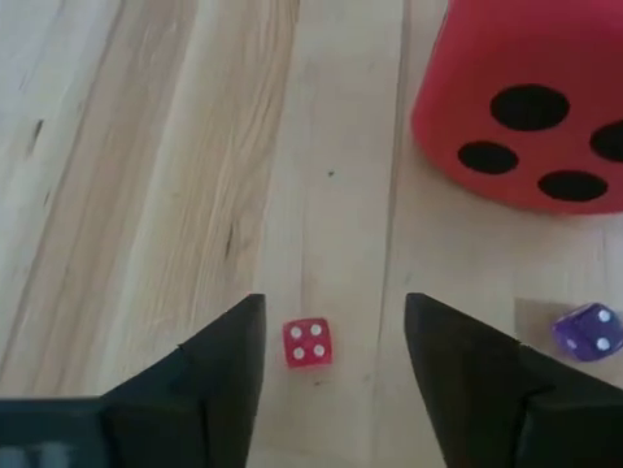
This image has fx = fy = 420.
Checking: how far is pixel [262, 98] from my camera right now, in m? 0.165 meters
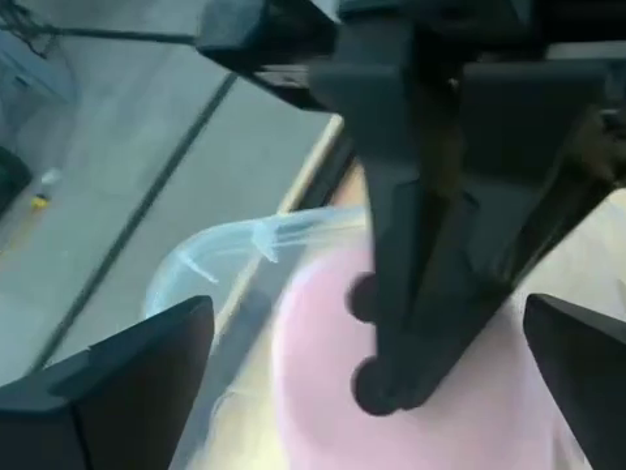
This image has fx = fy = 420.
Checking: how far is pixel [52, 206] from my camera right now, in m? 2.193 meters
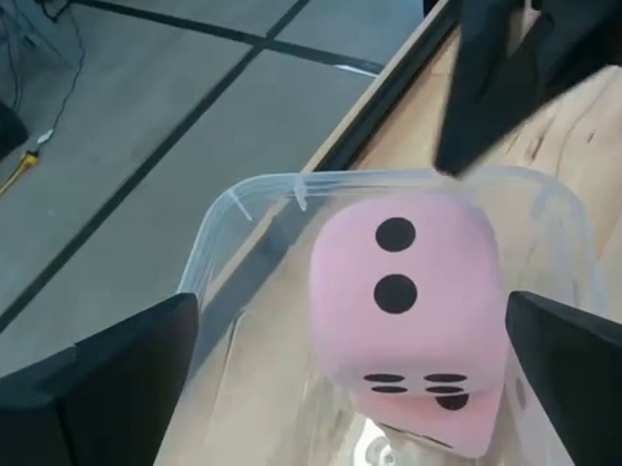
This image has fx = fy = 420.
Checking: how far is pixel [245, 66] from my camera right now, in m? 2.123 meters
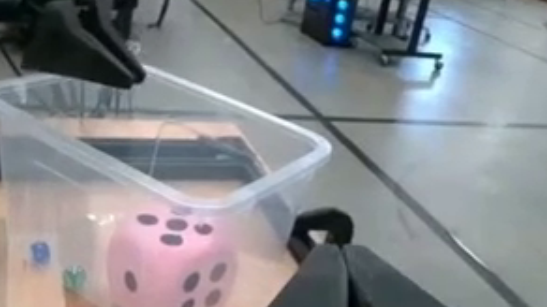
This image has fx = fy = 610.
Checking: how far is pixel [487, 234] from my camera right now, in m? 2.586 meters
